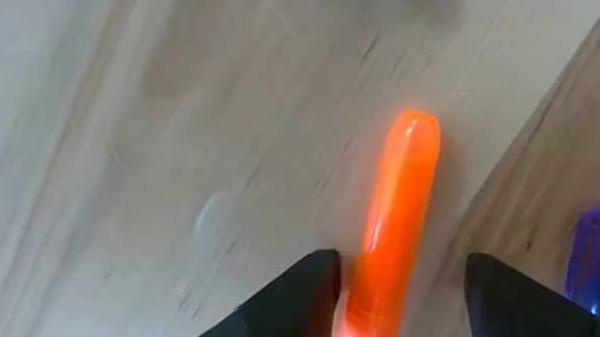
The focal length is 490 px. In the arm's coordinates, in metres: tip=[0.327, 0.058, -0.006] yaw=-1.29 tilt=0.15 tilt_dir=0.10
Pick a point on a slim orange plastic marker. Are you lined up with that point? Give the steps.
Slim orange plastic marker: pixel (392, 223)
Where the gripper would land: (409, 277)
Offset right in the image ≈ -0.005 m
Offset up in the image ≈ 0.016 m
Image right, in the arm's axes = (cos(yaw), sin(yaw)) = (cos(-1.29), sin(-1.29)) = (0.277, -0.961)
Image up, in the arm's axes = (-sin(yaw), cos(yaw)) = (0.961, 0.277)
Move = offset right × image right + offset up × image up = -0.005 × (0.277, -0.961) + 0.016 × (0.961, 0.277) = (0.014, 0.009) m
New position = tip + move = (0.327, 0.058) + (0.014, 0.009) = (0.341, 0.067) m
Distance to move = √(0.014² + 0.009²) = 0.017 m
Lined up (within 0.02 m)? 0.017 < 0.02, so yes
